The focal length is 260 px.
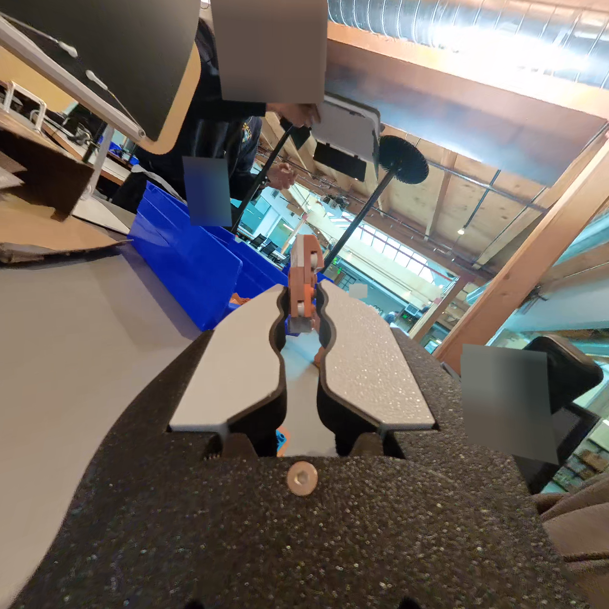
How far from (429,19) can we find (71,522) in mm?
2504

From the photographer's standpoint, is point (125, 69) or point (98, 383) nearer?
point (98, 383)

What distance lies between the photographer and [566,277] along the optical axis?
4292 millimetres

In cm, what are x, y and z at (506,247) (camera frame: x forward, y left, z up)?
(464.5, -366.5, 104.1)

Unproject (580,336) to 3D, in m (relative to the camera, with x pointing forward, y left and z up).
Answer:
(3.900, -4.219, -0.491)

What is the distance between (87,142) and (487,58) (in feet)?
8.236

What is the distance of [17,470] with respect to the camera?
10.8cm

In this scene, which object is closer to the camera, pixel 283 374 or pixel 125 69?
pixel 283 374

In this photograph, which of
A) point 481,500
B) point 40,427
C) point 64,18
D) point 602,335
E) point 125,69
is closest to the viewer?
point 481,500

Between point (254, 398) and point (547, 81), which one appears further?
point (547, 81)

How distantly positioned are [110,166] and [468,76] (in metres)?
2.688

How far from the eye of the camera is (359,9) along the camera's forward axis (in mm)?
1793

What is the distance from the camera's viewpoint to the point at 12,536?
0.092 meters

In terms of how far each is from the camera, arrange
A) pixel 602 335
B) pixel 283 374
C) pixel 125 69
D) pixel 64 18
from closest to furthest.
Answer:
pixel 283 374 < pixel 64 18 < pixel 125 69 < pixel 602 335

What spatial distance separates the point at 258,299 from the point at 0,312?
18.8 centimetres

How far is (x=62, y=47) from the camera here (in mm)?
355

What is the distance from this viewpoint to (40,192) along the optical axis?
33.6 centimetres

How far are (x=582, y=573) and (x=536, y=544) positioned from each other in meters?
0.235

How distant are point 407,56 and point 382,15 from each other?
1.696ft

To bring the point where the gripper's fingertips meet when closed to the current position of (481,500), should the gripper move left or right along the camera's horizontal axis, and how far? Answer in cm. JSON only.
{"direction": "right", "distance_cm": 3.5}

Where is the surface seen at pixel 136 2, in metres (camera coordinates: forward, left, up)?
(0.414, 0.272, 0.489)

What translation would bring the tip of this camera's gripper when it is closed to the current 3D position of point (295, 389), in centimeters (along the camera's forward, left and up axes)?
(19.6, 1.1, -12.3)

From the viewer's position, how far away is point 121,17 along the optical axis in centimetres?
40.4

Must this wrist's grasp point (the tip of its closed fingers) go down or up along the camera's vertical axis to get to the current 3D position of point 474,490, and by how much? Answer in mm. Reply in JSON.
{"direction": "down", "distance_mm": 47}

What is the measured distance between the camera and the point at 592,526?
198mm

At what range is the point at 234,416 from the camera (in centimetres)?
6.5

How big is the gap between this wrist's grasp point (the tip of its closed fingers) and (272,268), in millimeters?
396
